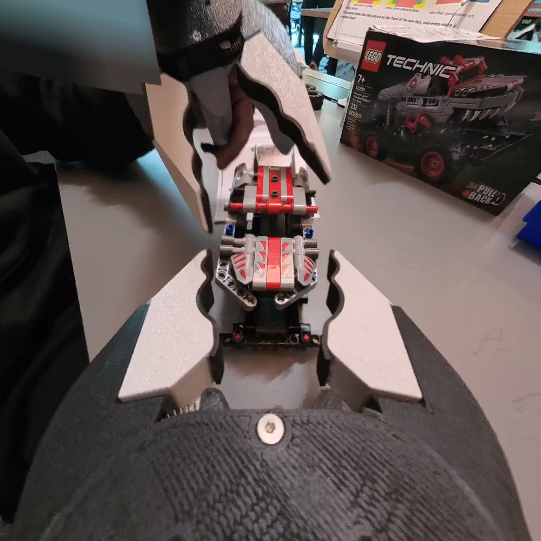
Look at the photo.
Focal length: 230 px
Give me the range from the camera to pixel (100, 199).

29 centimeters

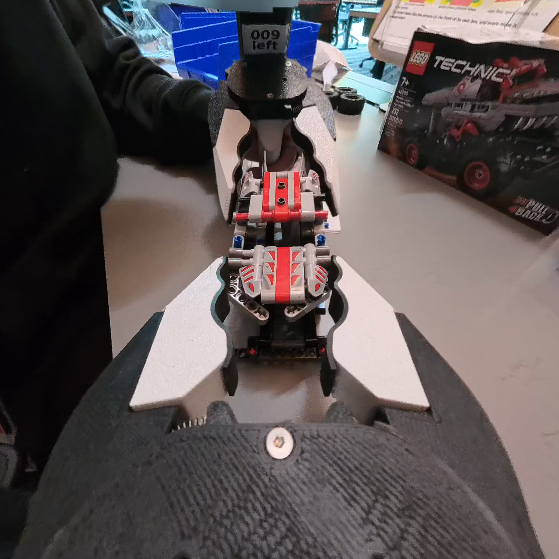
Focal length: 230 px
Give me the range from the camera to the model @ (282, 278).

13 centimeters

